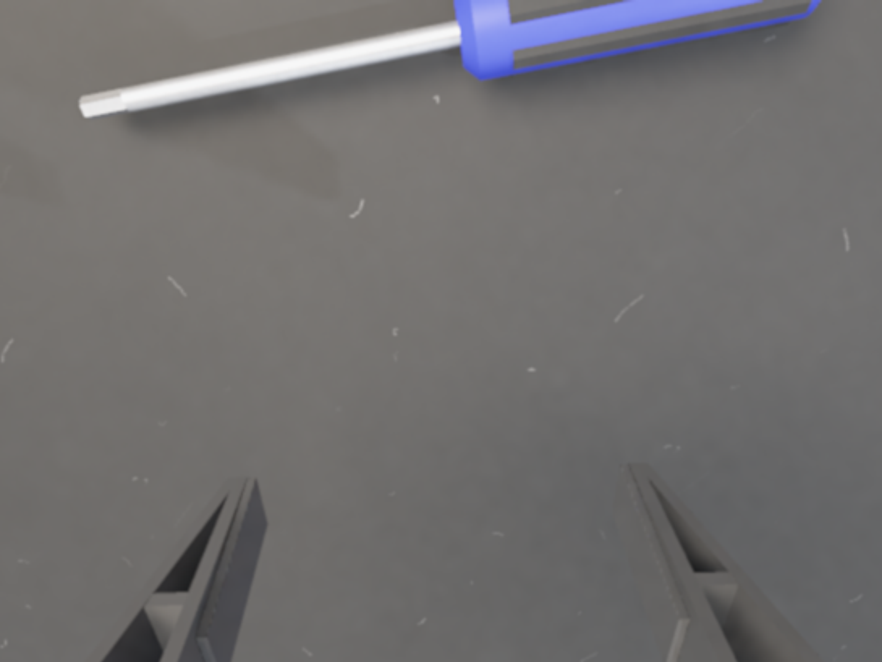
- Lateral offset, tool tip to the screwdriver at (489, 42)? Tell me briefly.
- Should be 1.2 cm to the right.
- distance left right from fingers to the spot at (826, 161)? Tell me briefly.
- Maybe 10.1 cm to the right.
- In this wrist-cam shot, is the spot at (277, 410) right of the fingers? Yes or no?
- no
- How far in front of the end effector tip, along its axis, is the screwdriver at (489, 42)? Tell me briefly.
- About 6.3 cm along the axis.
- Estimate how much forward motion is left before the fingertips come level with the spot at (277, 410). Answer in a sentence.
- That'd be 8.9 cm.
